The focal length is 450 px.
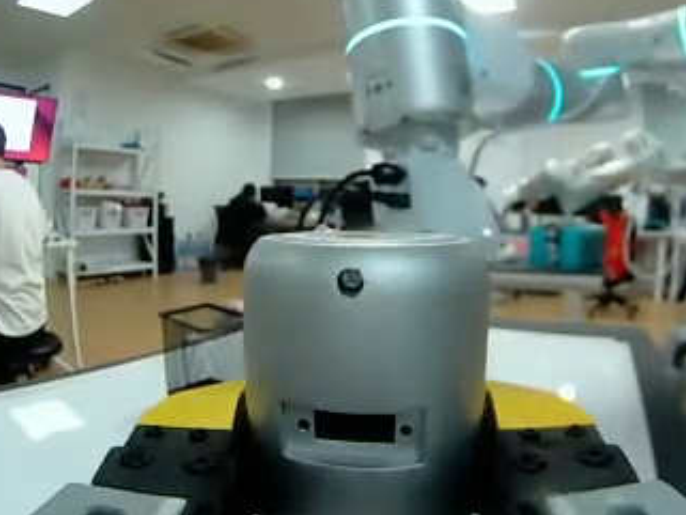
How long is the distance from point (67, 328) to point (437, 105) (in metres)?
3.38

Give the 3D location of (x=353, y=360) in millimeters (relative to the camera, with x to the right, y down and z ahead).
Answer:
(2, 18, 76)

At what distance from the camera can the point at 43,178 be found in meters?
4.10

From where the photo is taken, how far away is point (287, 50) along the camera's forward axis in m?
4.47

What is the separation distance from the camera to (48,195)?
414.3 centimetres

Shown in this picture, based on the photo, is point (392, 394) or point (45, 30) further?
point (45, 30)

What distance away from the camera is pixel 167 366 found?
449 mm

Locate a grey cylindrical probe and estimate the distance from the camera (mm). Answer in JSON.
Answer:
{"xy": [364, 347], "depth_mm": 76}

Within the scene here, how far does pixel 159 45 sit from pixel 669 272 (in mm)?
6050

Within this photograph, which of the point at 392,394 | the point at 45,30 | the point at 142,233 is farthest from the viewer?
the point at 142,233

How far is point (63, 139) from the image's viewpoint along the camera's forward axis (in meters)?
4.14

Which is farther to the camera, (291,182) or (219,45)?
(291,182)

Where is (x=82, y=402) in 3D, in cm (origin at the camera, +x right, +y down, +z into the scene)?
(-27.8, 16.4, 41.1)

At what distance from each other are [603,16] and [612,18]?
100mm

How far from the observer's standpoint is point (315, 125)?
5918mm

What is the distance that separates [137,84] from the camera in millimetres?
4785

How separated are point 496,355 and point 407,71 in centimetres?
48.9

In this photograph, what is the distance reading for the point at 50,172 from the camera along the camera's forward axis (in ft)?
13.53
